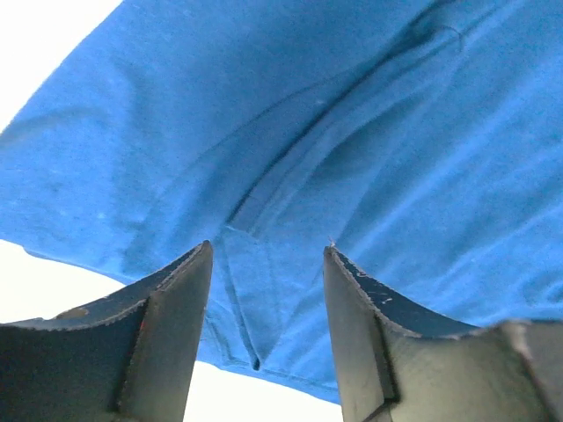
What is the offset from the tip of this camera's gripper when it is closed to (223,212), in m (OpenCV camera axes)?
(-0.025, -0.018, 0.040)

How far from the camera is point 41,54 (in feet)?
0.49

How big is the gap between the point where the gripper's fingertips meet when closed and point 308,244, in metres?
0.07

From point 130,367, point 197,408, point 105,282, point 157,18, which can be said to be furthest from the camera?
point 197,408

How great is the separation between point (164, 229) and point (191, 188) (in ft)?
0.10

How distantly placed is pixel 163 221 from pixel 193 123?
59 mm

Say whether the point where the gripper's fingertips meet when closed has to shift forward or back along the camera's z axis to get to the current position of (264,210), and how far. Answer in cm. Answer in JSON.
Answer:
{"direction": "forward", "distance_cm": 3.3}

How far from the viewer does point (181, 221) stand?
192mm

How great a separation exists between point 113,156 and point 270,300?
5.07 inches

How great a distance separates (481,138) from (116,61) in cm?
18.4

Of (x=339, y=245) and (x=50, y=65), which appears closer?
(x=50, y=65)

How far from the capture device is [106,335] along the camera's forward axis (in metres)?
0.06

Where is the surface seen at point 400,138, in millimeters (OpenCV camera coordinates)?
(61, -38, 173)

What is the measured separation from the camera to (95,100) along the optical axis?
16.0 centimetres

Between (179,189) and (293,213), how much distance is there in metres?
0.06

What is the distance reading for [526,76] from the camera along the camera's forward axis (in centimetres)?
16.4

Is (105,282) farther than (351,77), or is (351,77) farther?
(105,282)

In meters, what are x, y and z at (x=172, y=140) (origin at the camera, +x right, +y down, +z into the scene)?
(-0.054, -0.036, 0.172)

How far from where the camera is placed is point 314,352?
269 millimetres

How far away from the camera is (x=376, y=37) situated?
14.9 centimetres

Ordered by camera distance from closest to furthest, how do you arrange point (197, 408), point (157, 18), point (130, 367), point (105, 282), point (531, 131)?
point (130, 367) < point (157, 18) < point (531, 131) < point (105, 282) < point (197, 408)

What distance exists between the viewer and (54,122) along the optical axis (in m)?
0.16

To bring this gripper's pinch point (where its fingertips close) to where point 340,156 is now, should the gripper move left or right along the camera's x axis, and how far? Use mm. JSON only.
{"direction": "right", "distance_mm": 37}

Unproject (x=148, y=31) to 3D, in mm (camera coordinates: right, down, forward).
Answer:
(-57, -79, 147)

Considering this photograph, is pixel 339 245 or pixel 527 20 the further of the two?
pixel 339 245

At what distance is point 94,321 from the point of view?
0.225 feet

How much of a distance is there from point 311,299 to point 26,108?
192mm
